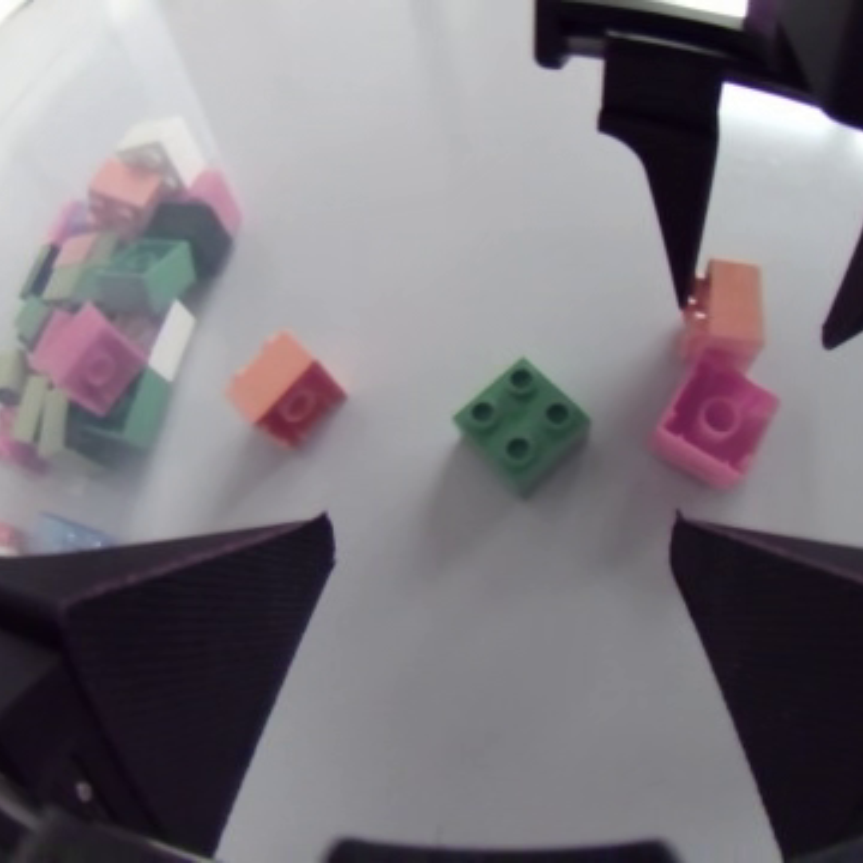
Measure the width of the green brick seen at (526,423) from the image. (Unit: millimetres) 32
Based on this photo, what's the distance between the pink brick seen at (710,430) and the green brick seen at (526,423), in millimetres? 57
